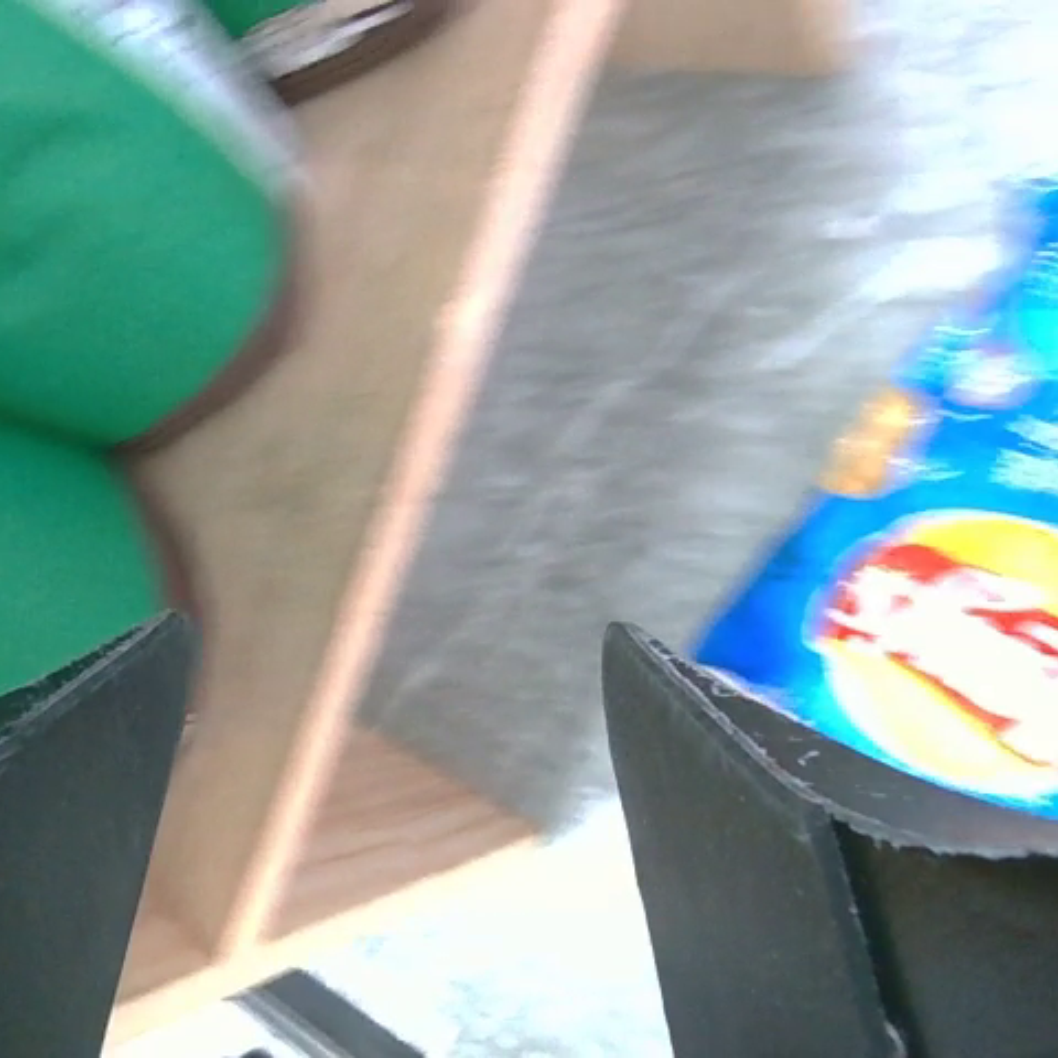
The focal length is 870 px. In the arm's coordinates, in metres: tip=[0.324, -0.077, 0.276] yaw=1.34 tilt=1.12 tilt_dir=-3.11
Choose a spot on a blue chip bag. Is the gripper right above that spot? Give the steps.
Blue chip bag: at (940, 618)
Where the gripper would land: (699, 668)
Gap right in the image ≈ 0.093 m
Gap up in the image ≈ 0.019 m
Image right, in the arm's axes = (cos(yaw), sin(yaw)) = (cos(1.34), sin(1.34)) = (0.229, 0.973)
Image up, in the arm's axes = (-sin(yaw), cos(yaw)) = (-0.973, 0.229)
Move = gap right × image right + gap up × image up = 0.093 × (0.229, 0.973) + 0.019 × (-0.973, 0.229) = (0.003, 0.095) m
New position = tip + move = (0.324, -0.077) + (0.003, 0.095) = (0.327, 0.018) m
Distance to move = √(0.003² + 0.095²) = 0.095 m
Lined up (within 0.02 m)? 0.095 ≥ 0.02, so no
